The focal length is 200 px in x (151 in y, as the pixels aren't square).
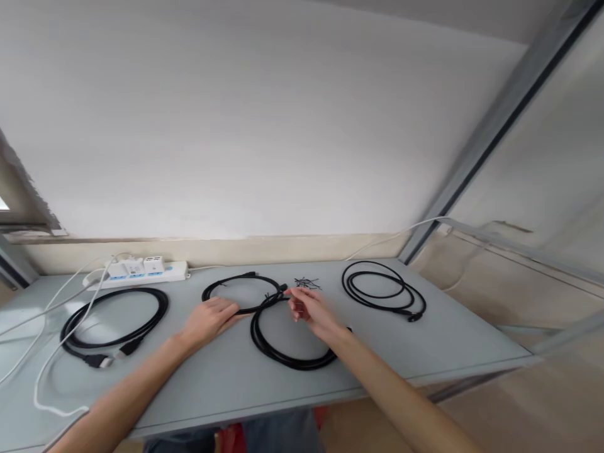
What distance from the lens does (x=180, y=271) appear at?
19.69 inches

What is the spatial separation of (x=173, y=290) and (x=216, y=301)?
194 millimetres

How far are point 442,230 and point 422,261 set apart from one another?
0.180 metres

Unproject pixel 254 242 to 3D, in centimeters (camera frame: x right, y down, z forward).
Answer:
(-14.8, 6.5, 58.7)

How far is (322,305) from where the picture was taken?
1.275 feet

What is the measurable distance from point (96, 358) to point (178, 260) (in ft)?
0.988

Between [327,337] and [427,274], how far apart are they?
678 millimetres

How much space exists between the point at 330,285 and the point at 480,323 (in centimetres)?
34.7

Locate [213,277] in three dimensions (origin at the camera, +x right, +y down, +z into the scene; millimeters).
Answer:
(-249, 188, 526)

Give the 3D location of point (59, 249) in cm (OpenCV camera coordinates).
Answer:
(-64.3, 8.1, 42.5)

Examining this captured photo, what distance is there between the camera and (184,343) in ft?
1.013

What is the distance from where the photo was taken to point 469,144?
58.8 cm

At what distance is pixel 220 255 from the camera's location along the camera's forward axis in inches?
22.67

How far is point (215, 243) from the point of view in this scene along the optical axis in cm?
54.7

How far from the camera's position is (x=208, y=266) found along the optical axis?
58.4 cm

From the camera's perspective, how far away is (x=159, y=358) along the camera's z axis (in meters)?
0.280

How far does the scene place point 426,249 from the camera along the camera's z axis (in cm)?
85.0
